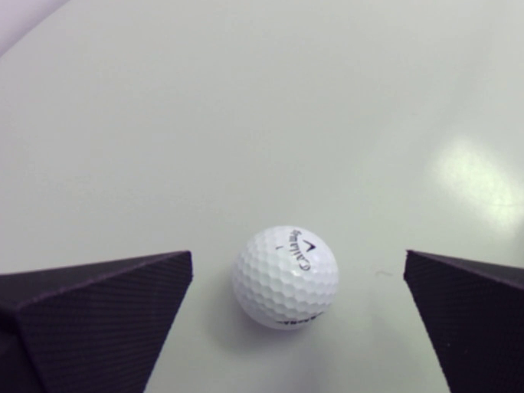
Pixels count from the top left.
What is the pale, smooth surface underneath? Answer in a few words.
Under the golf ball

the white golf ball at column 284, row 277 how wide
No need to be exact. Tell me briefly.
Close to 0.04m.

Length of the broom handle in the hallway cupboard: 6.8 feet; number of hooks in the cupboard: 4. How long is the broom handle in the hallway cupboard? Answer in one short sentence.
The broom handle is 6.8 feet long.

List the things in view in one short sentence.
A white golf ball, a pale smooth surface and two dark gripper fingers are in view.

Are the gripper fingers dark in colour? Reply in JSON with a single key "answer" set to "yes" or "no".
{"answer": "yes"}

